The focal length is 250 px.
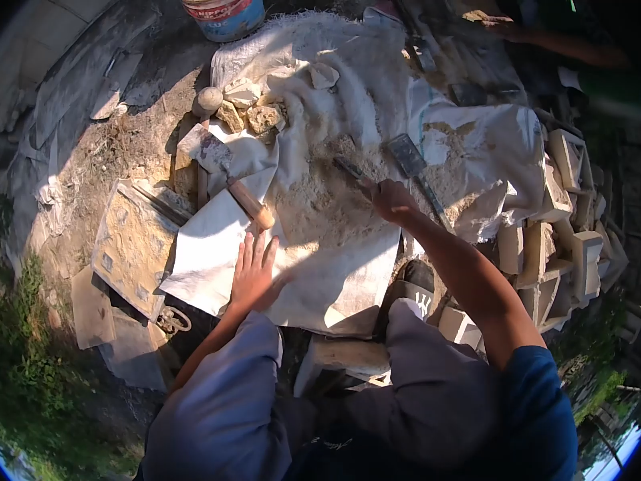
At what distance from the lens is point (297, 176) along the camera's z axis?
526 mm

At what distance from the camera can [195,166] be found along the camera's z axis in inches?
19.32

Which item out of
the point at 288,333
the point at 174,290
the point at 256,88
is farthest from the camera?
the point at 288,333

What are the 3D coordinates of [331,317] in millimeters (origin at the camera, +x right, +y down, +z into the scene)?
(27, 184, 570)

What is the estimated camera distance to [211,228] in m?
0.429

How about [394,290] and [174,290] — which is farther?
[394,290]

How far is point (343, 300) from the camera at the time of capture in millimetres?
565

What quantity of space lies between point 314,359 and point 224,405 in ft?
1.025

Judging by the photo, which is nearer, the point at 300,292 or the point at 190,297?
the point at 190,297

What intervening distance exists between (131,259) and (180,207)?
0.552ft

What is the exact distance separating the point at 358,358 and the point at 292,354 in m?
0.173

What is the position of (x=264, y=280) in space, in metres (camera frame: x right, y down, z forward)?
(-0.118, 0.084, 0.505)

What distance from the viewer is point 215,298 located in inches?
18.68

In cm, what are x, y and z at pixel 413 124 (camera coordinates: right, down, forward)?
(22.4, -27.8, 51.5)

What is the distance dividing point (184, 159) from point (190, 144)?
0.088 meters

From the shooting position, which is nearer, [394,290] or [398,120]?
[398,120]

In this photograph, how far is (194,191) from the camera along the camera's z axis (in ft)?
1.644

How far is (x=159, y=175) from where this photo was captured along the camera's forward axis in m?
0.504

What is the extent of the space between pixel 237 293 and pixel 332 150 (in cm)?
37.5

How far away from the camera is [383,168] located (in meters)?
0.543

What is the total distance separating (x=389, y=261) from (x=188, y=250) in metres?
0.426

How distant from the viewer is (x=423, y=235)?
1.337ft

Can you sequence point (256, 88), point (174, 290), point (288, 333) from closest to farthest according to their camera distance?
point (174, 290), point (256, 88), point (288, 333)
